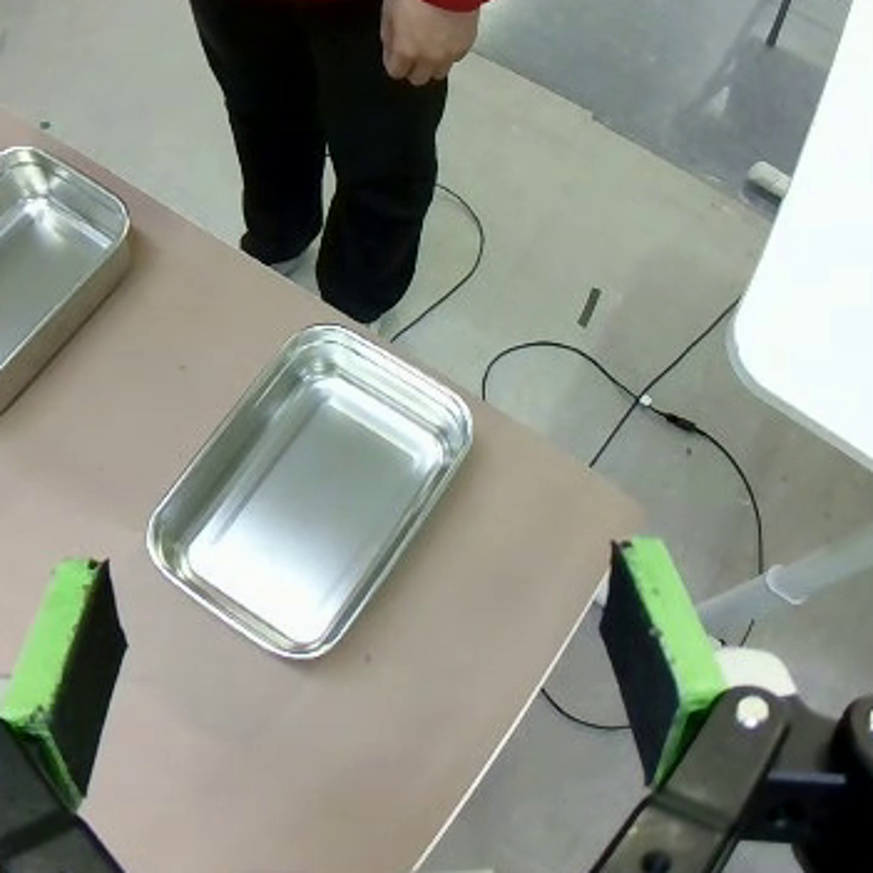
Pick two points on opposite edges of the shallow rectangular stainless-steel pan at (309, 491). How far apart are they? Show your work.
Real size ~ 18.9 cm
Edges: (219, 613), (402, 362)
Size in the image = sqrt((402 - 219)**2 + (613 - 362)**2) = 311 px
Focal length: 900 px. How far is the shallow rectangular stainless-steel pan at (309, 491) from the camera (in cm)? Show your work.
Depth = focal length * real size / size in the image = 900 * 18.9 / 311 = 54.7 cm
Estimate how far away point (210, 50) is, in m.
1.17
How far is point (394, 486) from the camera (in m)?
0.56
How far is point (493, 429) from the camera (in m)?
0.58
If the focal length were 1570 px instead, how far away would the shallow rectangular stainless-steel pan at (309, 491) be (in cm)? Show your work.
Depth = focal length * real size / size in the image = 1570 * 18.9 / 311 = 95.4 cm
